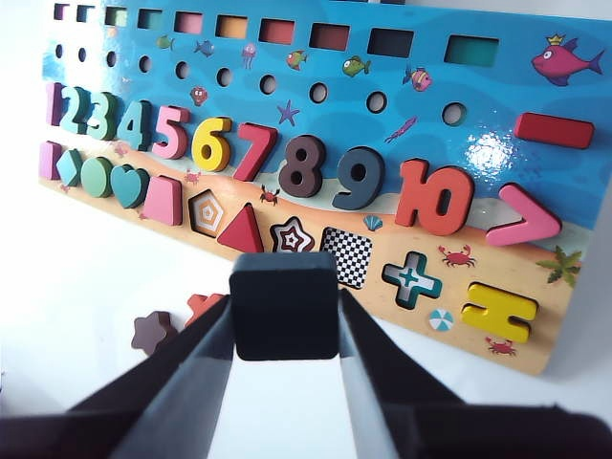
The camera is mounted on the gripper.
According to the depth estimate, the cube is 11.3 cm from the camera.
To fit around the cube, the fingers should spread 2.8 cm.
